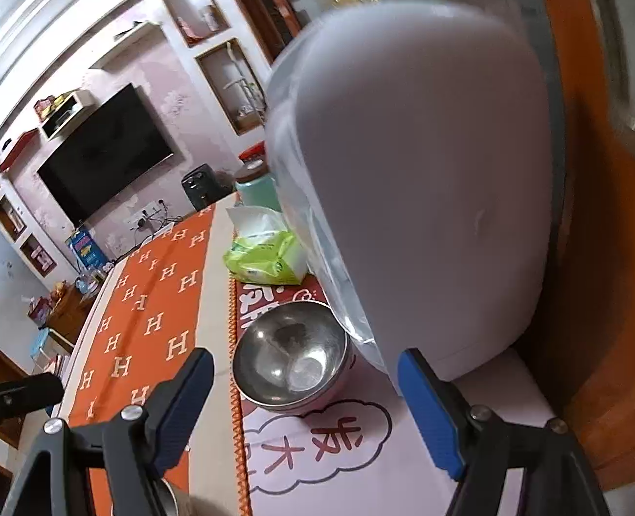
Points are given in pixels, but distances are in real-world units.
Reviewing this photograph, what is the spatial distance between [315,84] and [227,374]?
355 millimetres

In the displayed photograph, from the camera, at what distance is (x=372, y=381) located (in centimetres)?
28.0

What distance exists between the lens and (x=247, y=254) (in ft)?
1.453

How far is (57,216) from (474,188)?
2.803 metres

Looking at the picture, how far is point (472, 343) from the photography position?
0.190 metres

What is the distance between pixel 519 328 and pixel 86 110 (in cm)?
244.8

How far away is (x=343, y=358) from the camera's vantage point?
244 millimetres

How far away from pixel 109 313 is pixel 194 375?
743mm

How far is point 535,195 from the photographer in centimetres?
12.7

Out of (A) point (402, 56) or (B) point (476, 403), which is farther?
(B) point (476, 403)

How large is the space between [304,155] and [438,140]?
0.053 meters

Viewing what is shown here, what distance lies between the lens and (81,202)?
1775 millimetres

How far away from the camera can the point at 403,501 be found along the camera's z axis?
0.177 m

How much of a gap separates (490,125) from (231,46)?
191.9cm

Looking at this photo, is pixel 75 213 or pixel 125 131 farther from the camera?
pixel 75 213

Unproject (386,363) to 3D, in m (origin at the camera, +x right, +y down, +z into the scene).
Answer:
(0.045, 0.068, 0.183)

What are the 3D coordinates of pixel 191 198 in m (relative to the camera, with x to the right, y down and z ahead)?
(-0.819, -0.396, 1.801)

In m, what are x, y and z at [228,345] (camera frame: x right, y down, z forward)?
(-0.124, 0.122, 0.393)

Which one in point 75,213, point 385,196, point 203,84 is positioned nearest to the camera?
point 385,196

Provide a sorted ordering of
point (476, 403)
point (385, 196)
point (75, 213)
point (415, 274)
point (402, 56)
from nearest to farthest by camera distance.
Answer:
point (402, 56)
point (385, 196)
point (415, 274)
point (476, 403)
point (75, 213)

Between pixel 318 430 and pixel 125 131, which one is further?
pixel 125 131

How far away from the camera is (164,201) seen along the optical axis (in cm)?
200.4

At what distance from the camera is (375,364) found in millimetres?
206
